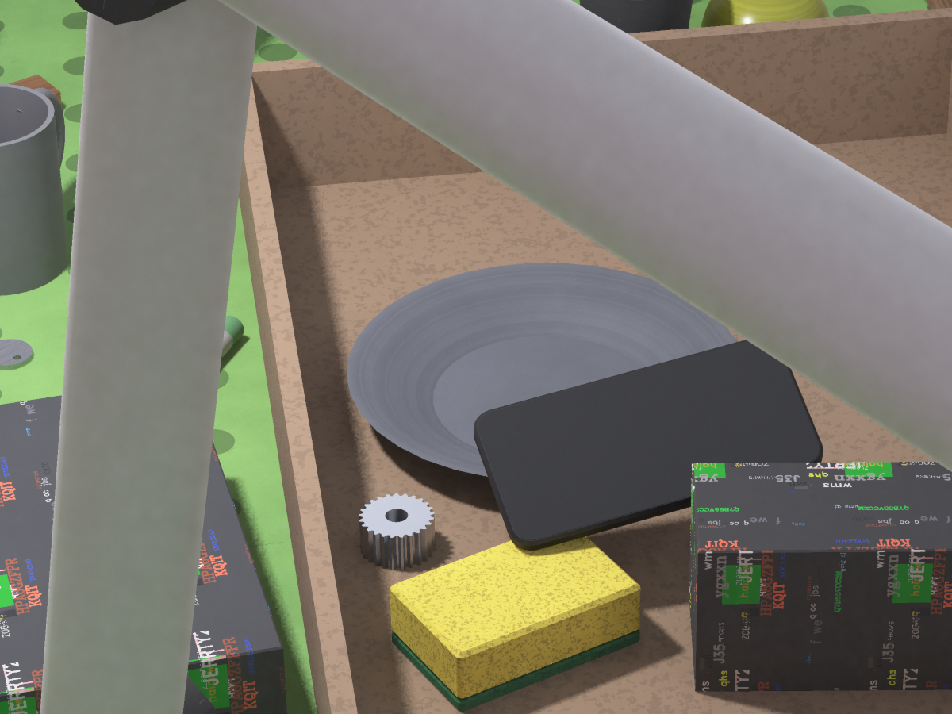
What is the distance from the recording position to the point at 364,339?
1.72 m

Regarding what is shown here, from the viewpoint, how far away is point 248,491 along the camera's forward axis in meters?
1.66

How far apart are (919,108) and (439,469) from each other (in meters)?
0.41

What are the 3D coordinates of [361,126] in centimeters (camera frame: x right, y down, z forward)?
(-6.1, -12.3, 187.2)

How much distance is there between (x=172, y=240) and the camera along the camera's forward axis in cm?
108.2

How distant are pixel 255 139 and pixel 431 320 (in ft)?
0.44

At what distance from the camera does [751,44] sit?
6.158ft

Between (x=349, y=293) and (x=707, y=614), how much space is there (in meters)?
0.37

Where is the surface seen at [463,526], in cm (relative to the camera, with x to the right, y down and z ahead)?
(-0.6, 7.8, 162.4)

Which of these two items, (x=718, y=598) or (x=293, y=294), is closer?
(x=718, y=598)

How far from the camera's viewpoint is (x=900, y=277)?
0.86m

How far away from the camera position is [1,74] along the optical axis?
2.01m

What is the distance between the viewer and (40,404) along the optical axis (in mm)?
1616

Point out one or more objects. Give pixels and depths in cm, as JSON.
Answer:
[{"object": "mug", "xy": [31, 189], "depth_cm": 178.1}, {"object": "phone", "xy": [638, 441], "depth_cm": 157.3}]

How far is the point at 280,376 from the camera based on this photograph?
1.60 metres

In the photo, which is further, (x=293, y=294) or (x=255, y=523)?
(x=293, y=294)

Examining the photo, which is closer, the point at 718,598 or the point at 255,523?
the point at 718,598

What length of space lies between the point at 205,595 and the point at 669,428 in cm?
23.0
